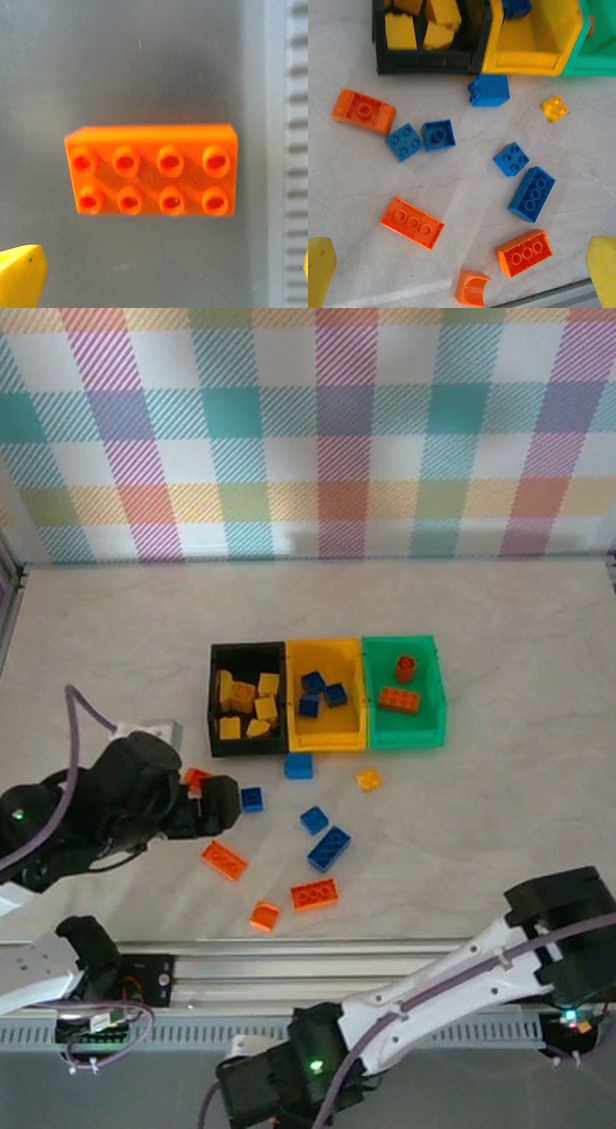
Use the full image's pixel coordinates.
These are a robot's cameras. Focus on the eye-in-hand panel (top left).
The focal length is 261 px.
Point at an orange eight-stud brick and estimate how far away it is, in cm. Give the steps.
Location: (152, 170)
Opposite edges: (70, 170), (236, 170)
Apparent size = 236 − 70 = 166 px
True size ≈ 6.2 cm
Distance from the camera = focal length × true size / apparent size = 261 × 6.2 / 166 = 9.7 cm
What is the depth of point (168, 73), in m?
0.10
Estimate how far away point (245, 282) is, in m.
0.14
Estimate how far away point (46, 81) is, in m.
0.11
